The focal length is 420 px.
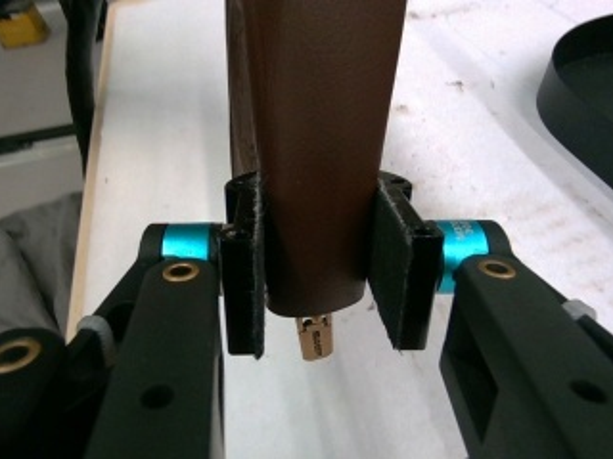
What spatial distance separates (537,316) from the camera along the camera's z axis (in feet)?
0.216

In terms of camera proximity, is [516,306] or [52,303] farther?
[52,303]

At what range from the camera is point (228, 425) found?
0.160 meters

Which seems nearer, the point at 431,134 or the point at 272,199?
the point at 272,199

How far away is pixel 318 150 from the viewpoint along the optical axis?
91 millimetres

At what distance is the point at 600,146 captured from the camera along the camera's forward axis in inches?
8.89

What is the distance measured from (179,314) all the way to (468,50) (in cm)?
34.4

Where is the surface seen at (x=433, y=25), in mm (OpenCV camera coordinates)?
(110, -177, 366)

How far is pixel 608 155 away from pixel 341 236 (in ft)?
0.636

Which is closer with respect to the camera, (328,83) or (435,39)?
(328,83)

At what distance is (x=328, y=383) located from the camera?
0.551ft

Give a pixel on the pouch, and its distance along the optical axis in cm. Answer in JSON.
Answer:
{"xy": [317, 144], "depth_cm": 9.0}

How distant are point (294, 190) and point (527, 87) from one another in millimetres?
268

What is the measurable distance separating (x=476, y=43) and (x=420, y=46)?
43 millimetres

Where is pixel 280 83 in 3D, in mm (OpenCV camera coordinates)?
(-5, -30, 85)

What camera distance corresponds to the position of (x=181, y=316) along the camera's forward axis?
0.207ft

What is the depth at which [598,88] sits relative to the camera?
283mm

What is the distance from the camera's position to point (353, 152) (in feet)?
0.306
